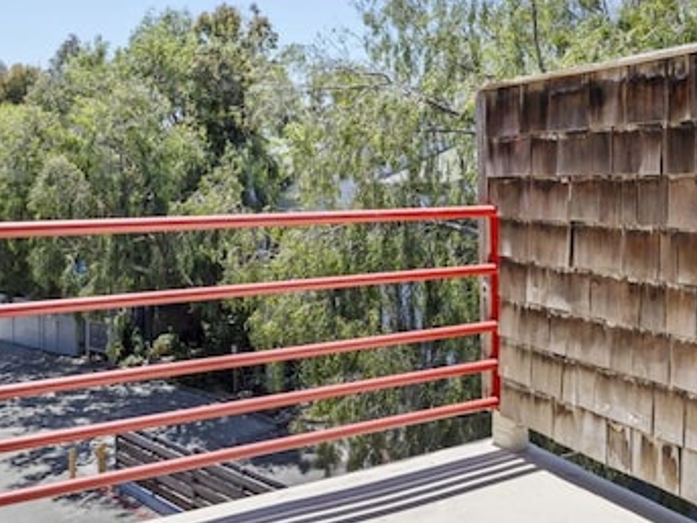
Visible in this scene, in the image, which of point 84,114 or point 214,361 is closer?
point 214,361

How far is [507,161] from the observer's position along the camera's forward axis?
3.07 meters

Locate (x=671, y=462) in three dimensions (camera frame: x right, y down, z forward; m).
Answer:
(0.99, 0.61, 2.43)

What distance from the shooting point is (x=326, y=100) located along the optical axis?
1037 centimetres

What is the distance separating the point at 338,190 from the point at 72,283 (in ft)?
30.4

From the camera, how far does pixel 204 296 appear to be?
2511mm

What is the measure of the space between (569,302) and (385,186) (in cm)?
713

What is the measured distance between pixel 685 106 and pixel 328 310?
804 cm

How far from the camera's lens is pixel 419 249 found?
9.67 m

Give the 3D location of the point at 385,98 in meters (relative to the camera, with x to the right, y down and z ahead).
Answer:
(0.47, -2.09, 9.85)

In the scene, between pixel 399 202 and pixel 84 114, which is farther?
pixel 84 114

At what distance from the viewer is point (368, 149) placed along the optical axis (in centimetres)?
984

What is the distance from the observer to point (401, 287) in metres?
9.92

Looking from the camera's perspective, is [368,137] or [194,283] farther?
[194,283]

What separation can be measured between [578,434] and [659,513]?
1.16 ft

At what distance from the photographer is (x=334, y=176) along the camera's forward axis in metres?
10.0

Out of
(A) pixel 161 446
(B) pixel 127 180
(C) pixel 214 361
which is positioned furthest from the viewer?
(B) pixel 127 180

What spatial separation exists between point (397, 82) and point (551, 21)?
209 cm

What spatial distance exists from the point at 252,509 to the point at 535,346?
1183 millimetres

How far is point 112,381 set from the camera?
250 cm

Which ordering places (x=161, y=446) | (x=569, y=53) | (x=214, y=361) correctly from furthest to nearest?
(x=161, y=446), (x=569, y=53), (x=214, y=361)

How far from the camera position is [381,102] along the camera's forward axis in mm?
9839

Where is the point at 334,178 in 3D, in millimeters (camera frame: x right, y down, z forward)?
(-184, -1087, 10040)
